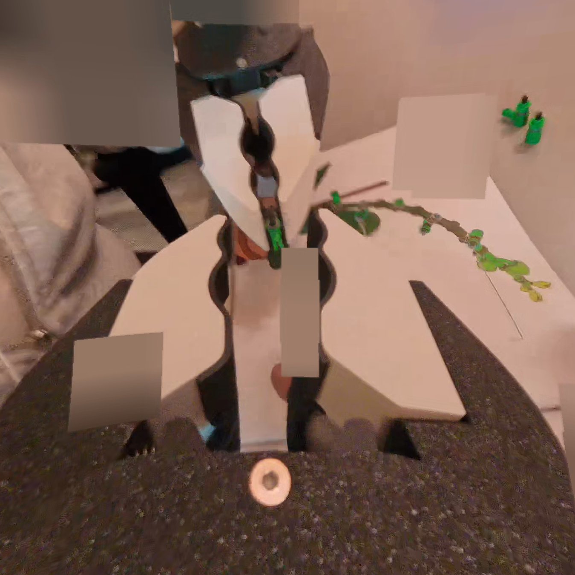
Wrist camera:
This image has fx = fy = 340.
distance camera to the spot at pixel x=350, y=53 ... 31.5 cm
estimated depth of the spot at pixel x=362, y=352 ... 7.6 cm
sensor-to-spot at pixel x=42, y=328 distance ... 22.4 cm
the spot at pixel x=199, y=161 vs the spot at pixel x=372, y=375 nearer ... the spot at pixel x=372, y=375
